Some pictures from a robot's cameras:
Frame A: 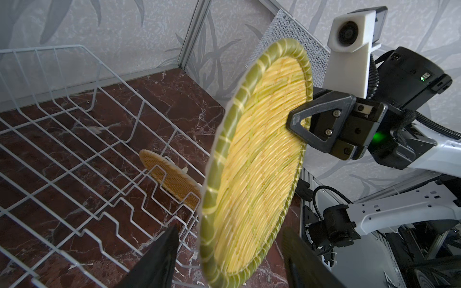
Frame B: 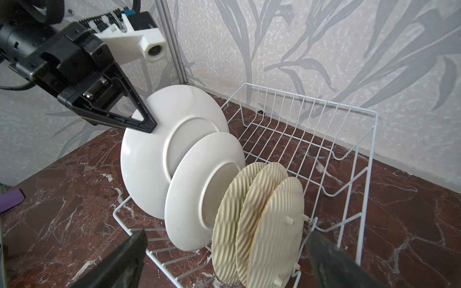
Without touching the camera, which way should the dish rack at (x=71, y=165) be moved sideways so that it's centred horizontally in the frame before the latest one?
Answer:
right
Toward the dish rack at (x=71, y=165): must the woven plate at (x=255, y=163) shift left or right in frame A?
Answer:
left
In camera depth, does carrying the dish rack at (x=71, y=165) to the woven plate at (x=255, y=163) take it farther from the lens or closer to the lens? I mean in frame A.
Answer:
closer
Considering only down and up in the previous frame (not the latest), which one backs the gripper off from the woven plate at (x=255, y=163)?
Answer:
down
